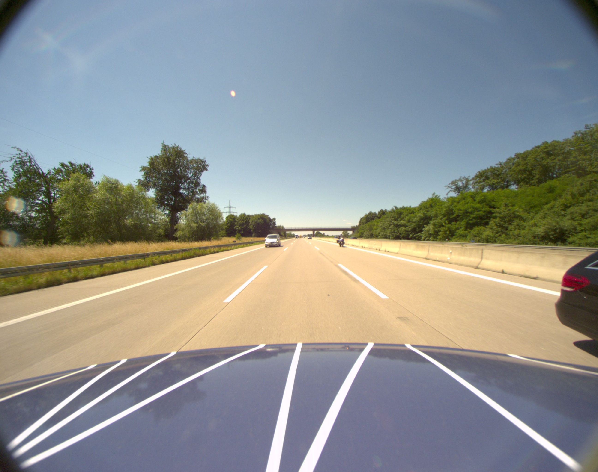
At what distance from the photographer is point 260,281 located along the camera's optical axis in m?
7.66

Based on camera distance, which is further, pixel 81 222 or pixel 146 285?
pixel 81 222

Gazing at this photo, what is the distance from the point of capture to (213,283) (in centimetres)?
757

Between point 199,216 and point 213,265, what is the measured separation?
2957 centimetres

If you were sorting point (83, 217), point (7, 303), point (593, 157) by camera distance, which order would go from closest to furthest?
point (7, 303) < point (83, 217) < point (593, 157)

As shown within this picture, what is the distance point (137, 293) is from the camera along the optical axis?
6.60 m

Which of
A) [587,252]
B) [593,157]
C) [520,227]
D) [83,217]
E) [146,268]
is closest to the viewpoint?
[587,252]

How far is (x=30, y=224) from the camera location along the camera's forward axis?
2973 cm

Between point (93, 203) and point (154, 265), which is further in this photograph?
point (93, 203)

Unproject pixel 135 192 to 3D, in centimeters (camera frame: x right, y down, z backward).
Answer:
(-2021, -560, -2581)

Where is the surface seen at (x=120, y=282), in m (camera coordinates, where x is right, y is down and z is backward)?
(-7.16, 1.75, -8.37)

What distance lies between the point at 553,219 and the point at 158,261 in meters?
40.4

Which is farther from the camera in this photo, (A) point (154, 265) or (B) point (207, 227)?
(B) point (207, 227)

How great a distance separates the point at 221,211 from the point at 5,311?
3803 cm

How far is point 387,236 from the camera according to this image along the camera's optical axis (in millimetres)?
74919

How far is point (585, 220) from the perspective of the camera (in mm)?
22270

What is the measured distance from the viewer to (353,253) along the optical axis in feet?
56.3

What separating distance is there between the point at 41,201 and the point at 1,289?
33.5 metres

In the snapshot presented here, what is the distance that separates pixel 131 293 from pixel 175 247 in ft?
41.6

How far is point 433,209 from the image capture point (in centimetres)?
5223

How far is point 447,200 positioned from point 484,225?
920 cm

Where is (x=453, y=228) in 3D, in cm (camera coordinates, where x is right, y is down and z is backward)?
(3227, -208, -4413)

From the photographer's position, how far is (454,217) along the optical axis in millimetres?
46452
